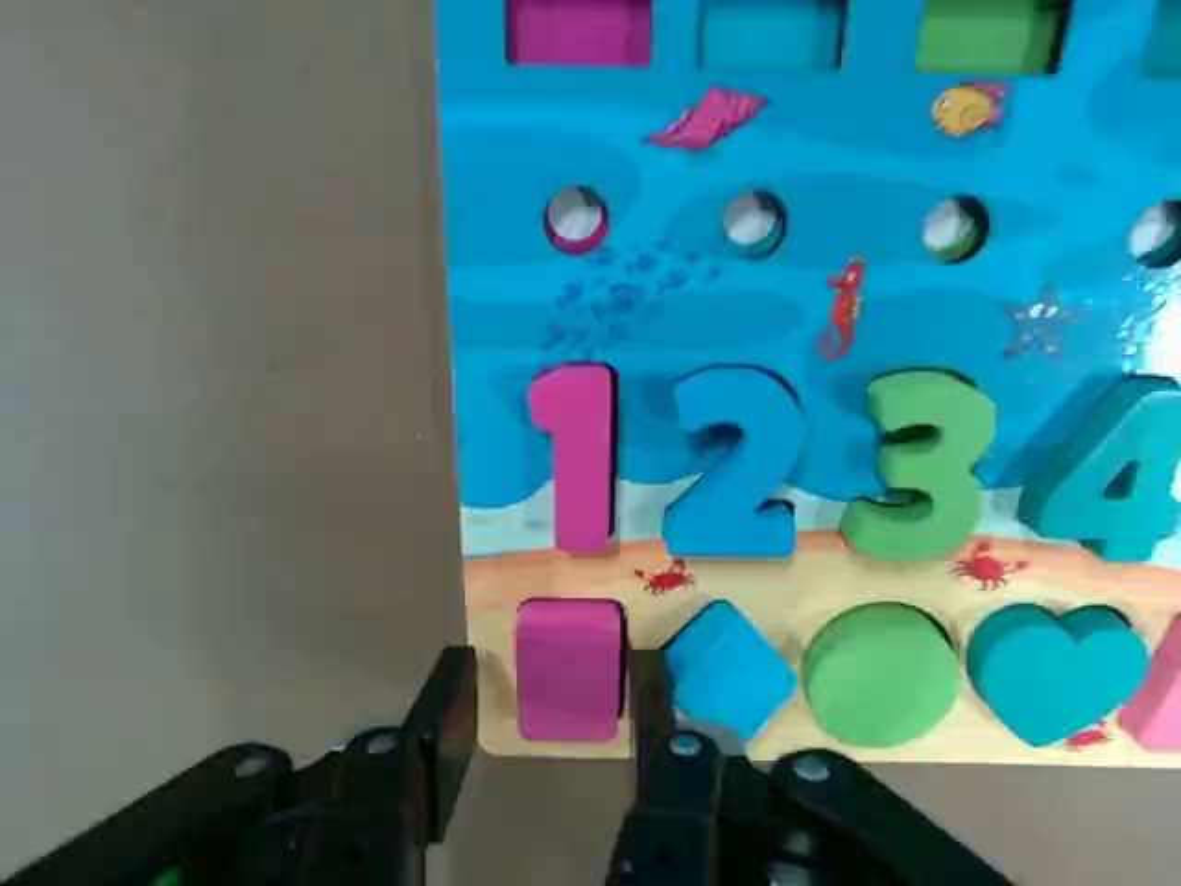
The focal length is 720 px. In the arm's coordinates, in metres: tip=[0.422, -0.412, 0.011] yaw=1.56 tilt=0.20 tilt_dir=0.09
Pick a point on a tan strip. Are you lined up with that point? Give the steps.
Tan strip: pixel (739, 576)
Going straight down, the gripper lands at: (556, 685)
Error right in the image ≈ 0.040 m
Error up in the image ≈ 0.024 m
Image right, in the arm's axes = (cos(yaw), sin(yaw)) = (cos(1.56), sin(1.56)) = (0.011, 1.000)
Image up, in the arm's axes = (-sin(yaw), cos(yaw)) = (-1.000, 0.011)
Move = error right × image right + error up × image up = 0.040 × (0.011, 1.000) + 0.024 × (-1.000, 0.011) = (-0.024, 0.040) m
New position = tip + move = (0.422, -0.412) + (-0.024, 0.040) = (0.398, -0.372) m
Distance to move = √((-0.024)² + 0.040²) = 0.047 m
Lined up (within 0.02 m)? 0.047 ≥ 0.02, so no
